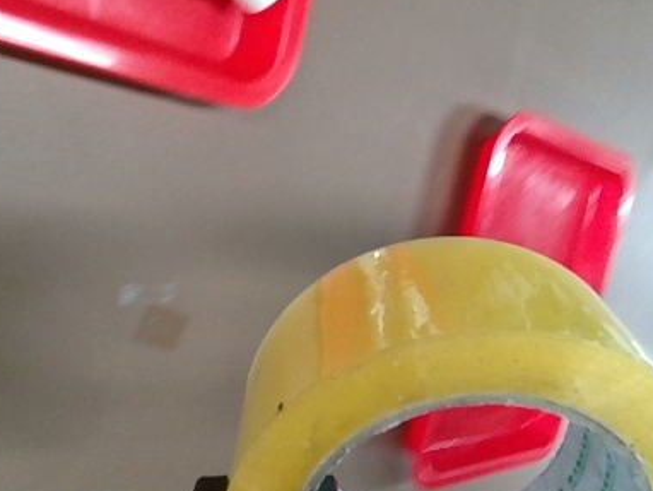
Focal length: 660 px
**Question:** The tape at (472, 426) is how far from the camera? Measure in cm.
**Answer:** 64.0 cm, roughly.

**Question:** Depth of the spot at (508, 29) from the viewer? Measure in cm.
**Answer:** Maybe 54.9 cm.

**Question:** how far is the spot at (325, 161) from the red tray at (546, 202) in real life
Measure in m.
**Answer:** Around 0.284 m, point to point.

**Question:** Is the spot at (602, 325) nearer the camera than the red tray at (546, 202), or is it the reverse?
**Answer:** That would be the spot at (602, 325).

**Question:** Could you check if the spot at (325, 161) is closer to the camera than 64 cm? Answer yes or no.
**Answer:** Yes.

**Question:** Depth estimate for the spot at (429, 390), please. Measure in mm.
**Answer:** Around 129 mm.

